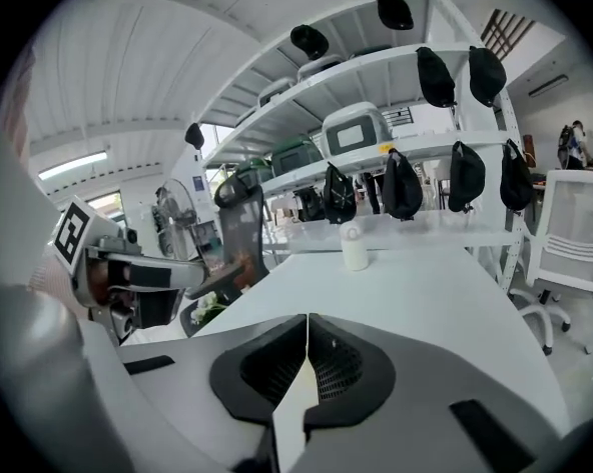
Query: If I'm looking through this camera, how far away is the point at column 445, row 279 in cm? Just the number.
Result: 23.9
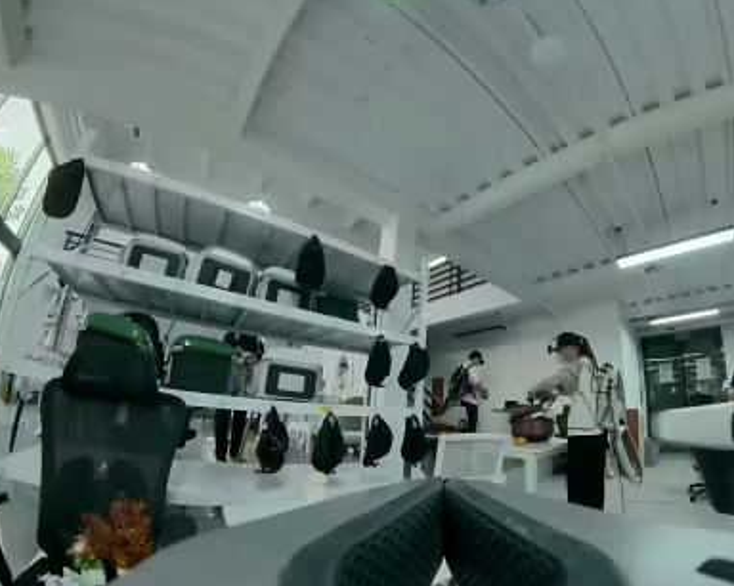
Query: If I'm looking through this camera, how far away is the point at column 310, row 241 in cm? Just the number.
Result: 142.3
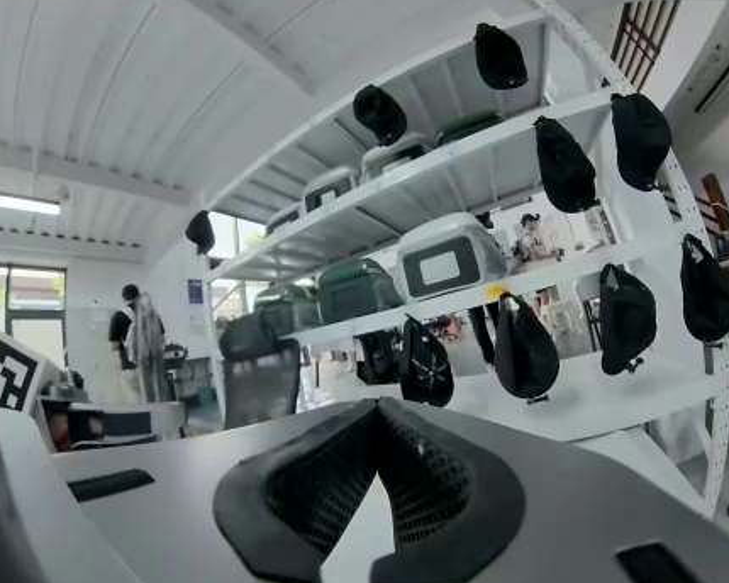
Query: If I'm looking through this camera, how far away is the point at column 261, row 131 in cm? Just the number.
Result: 200.6
